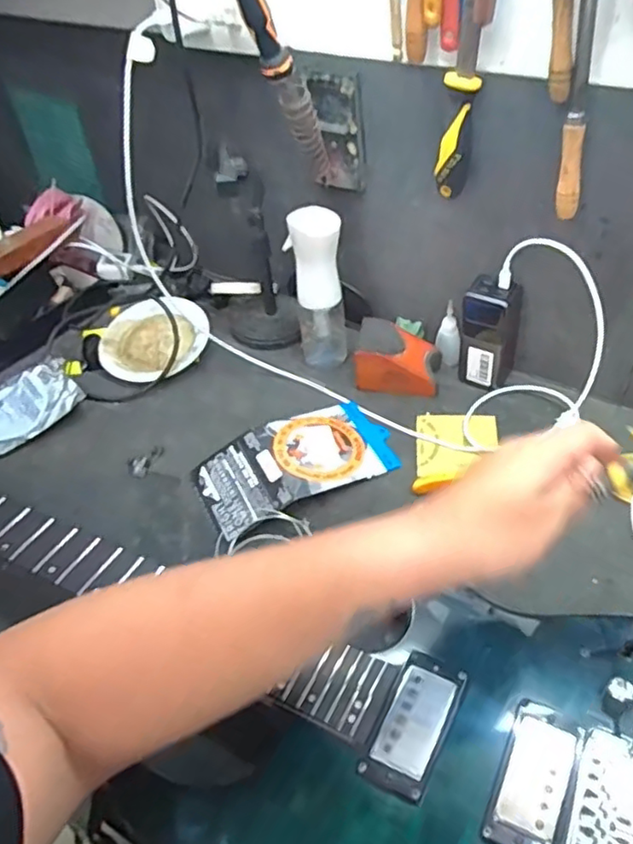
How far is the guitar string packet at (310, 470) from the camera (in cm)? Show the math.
Edge pixels: (205, 508), (385, 428)
Actual span ≈ 20.7 cm
Span in pixels = √((385 − 205)² + (508 − 428)²) = 197 px
Focal length ≈ 630 px
Distance from the camera = focal length × actual span / span in pixels = 630 × 20.7 / 197 = 66.2 cm
